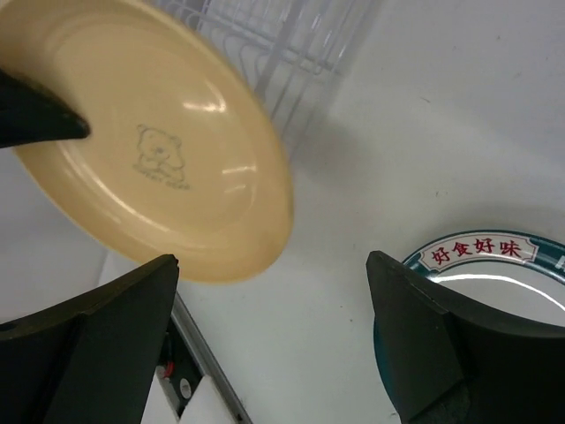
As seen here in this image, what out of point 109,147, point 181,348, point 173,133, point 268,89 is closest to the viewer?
point 173,133

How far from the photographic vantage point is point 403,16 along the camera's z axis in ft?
1.033

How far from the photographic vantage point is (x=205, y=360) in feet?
1.720

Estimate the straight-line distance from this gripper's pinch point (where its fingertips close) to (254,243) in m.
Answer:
0.083

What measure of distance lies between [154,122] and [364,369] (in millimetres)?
284

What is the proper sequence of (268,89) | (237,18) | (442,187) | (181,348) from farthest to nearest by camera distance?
(181,348) → (237,18) → (268,89) → (442,187)

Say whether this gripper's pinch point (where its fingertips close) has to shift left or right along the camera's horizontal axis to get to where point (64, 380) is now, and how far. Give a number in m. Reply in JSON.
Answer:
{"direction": "left", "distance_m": 0.041}

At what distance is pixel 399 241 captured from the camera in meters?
0.312

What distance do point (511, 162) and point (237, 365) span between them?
391 mm

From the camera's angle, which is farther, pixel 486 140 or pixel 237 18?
pixel 237 18

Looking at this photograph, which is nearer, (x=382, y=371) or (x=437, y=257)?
(x=437, y=257)

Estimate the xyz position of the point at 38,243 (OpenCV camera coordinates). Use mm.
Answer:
(-482, 56, 677)

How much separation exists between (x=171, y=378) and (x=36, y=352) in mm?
581

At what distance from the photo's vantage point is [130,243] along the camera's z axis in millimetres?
275

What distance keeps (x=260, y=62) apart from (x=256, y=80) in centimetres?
2.3

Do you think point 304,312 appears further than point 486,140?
Yes

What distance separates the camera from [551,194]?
236 millimetres

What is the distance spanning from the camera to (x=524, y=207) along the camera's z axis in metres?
0.247

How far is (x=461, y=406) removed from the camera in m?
0.071

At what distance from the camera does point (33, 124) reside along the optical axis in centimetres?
21.4

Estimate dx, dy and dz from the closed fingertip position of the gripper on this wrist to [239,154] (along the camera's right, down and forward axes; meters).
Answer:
(-0.021, -0.054, 0.053)

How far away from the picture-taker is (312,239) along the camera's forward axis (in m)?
0.381

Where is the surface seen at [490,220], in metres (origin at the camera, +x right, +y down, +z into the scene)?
(0.156, 0.004, 0.262)

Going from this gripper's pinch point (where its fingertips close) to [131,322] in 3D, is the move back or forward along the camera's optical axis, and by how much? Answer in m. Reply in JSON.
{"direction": "back", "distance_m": 0.045}

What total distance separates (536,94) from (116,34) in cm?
27.3

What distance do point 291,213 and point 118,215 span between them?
153mm

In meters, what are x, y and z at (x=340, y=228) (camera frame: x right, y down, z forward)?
(0.057, 0.014, 0.356)
